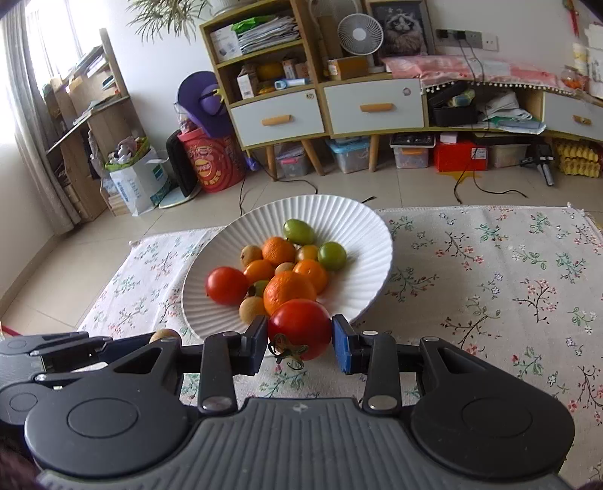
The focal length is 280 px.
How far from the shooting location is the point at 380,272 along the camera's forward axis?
8.54 inches

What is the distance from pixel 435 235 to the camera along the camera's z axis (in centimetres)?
29.3

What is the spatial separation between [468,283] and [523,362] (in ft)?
0.32

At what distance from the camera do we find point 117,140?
4.474 feet

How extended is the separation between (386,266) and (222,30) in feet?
3.70

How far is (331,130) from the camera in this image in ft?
3.32

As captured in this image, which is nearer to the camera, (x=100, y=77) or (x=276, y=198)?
(x=276, y=198)

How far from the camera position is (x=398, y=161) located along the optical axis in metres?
1.07

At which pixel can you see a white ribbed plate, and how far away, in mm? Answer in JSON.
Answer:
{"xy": [362, 234], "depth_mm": 270}

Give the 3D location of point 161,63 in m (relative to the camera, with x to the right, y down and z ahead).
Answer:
(-0.734, -1.026, 1.104)

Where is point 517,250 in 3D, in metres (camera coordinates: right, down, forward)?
(0.241, -0.006, 0.241)

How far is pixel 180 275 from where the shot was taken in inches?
13.73

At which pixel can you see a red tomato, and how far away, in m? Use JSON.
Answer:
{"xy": [300, 329], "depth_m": 0.128}

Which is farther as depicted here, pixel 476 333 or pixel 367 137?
pixel 367 137

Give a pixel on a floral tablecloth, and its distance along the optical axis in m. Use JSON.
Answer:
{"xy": [490, 271], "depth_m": 0.235}

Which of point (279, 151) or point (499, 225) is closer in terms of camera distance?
point (499, 225)

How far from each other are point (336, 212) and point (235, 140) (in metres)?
1.21

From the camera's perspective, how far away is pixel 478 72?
27.29 inches

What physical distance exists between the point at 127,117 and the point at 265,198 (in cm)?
119.2

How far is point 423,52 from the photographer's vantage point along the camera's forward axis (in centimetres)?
88.2
